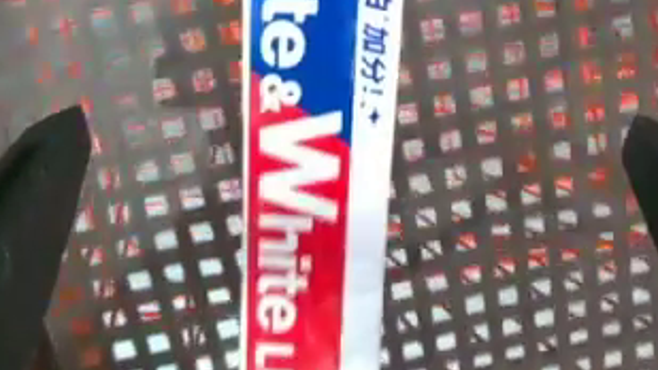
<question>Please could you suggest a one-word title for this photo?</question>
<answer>Packaging</answer>
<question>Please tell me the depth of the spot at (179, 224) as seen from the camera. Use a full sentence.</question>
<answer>By my estimate, the spot at (179, 224) is 21 centimetres from the camera.</answer>
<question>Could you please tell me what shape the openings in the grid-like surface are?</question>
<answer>The openings are roughly square.</answer>
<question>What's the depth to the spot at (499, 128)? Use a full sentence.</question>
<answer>From the viewpoint of this photo, the spot at (499, 128) is 21 centimetres away.</answer>
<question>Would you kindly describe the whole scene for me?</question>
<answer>A long red, blue and white item with large white lettering runs from top to bottom through the middle of the view. Behind it is a dark mesh surface with pale and reddish patches showing through. Dark gripper fingers reach in from the left and right edges.</answer>
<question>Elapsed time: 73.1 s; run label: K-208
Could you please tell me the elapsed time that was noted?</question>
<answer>The elapsed time noted was 73.1 seconds.</answer>
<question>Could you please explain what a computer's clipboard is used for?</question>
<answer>It temporarily holds copied or cut data so that it can be pasted elsewhere.</answer>
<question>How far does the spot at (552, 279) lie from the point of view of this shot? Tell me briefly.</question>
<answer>The spot at (552, 279) is at a depth of 23 centimetres.</answer>
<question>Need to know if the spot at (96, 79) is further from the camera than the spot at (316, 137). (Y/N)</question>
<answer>Y</answer>
